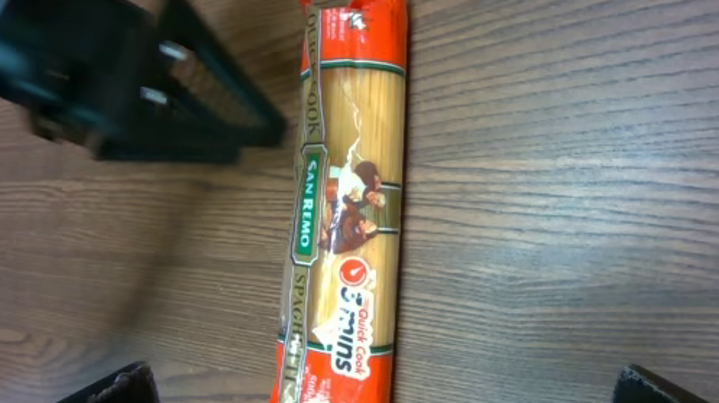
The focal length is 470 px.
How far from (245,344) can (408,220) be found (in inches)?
6.67

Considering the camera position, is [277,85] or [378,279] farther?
[277,85]

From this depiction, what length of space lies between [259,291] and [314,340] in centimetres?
9.1

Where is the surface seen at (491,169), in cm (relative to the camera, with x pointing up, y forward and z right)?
(2.0, 29.8, 8.5)

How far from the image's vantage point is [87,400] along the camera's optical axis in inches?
2.98

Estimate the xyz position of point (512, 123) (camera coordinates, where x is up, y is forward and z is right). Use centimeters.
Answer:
(4.9, 29.4, 9.7)

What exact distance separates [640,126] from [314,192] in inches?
7.80

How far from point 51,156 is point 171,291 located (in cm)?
22.5

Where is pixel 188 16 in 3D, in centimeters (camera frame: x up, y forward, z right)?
(8.1, 21.1, -7.5)

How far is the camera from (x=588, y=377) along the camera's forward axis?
0.26 m

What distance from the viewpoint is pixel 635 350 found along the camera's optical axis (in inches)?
9.89

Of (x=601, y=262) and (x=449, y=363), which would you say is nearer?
(x=601, y=262)

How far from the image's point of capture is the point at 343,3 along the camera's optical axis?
361 millimetres

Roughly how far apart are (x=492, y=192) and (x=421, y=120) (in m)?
0.07

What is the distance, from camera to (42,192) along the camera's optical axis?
51.2 cm

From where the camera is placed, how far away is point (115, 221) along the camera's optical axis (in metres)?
0.46

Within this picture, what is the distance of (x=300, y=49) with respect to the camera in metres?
0.38

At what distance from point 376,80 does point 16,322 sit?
1.579 ft

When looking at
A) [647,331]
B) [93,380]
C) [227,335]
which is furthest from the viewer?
[93,380]

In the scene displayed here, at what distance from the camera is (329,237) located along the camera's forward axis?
0.983 feet

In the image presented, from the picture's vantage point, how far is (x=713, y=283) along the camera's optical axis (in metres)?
0.24

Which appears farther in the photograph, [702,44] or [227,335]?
[227,335]

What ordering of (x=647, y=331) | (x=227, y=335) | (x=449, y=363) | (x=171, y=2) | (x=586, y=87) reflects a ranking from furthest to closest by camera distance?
(x=227, y=335), (x=449, y=363), (x=586, y=87), (x=647, y=331), (x=171, y=2)
